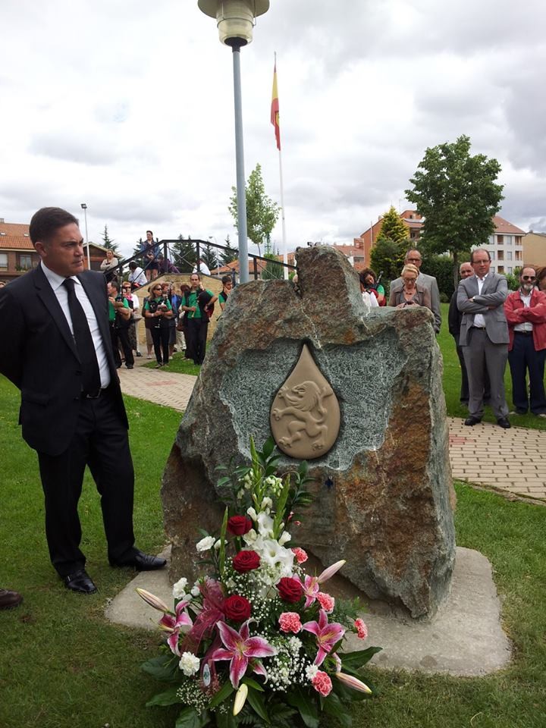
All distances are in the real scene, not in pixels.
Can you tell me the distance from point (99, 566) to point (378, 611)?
1.93 meters

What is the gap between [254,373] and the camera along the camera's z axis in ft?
11.7

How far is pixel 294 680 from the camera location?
96.7 inches

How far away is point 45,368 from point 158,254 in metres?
14.4

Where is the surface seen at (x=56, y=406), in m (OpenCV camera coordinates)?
(-1.24, 0.24, 3.53)

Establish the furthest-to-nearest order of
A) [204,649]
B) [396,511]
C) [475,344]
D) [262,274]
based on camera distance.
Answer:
[262,274], [475,344], [396,511], [204,649]

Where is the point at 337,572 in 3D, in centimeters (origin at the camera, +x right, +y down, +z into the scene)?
(37, 118, 347)

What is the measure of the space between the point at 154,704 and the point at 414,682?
1.19 meters

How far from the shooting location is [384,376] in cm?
335

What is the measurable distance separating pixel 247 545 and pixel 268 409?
1.11 m

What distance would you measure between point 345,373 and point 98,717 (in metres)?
2.03

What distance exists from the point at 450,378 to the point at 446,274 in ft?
97.7

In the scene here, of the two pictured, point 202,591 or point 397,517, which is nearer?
point 202,591

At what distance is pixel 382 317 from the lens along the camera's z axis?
131 inches

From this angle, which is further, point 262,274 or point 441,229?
point 441,229

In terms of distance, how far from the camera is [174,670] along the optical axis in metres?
2.70

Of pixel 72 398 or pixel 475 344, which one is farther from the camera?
pixel 475 344

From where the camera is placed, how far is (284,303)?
3475 mm

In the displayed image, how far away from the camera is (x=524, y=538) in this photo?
178 inches

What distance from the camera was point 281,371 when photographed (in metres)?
3.54

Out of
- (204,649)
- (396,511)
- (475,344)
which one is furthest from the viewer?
(475,344)

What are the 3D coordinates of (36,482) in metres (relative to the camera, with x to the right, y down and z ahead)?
(-2.31, 1.16, 6.02)

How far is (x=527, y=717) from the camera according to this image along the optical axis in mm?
2635
